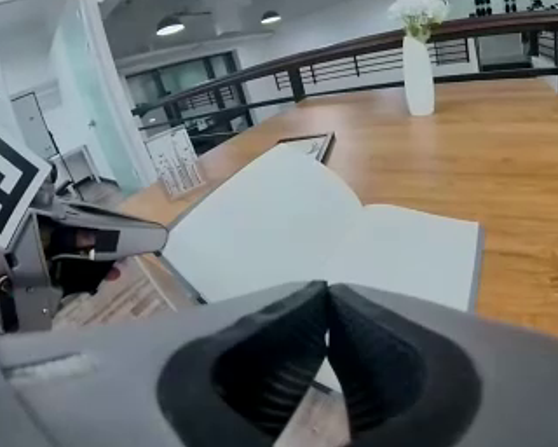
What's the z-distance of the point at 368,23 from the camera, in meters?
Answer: 4.706 meters
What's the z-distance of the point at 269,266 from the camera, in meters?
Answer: 0.279 meters
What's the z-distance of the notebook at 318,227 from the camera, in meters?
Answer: 0.306 meters
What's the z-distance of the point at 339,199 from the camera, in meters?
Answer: 0.320 meters
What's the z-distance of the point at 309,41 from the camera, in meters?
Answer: 5.420 meters
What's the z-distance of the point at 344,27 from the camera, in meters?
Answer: 4.955 meters
